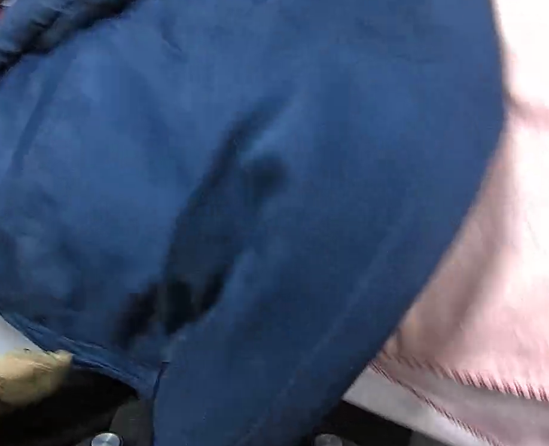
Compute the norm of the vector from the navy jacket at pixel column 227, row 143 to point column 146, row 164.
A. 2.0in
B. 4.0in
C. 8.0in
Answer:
A
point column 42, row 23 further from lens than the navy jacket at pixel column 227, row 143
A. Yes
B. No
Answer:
A
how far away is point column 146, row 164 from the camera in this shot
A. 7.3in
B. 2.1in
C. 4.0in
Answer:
A
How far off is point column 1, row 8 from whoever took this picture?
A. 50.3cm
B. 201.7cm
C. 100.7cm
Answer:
A
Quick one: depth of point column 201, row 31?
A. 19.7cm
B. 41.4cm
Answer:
A
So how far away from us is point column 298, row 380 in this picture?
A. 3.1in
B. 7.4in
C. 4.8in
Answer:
A
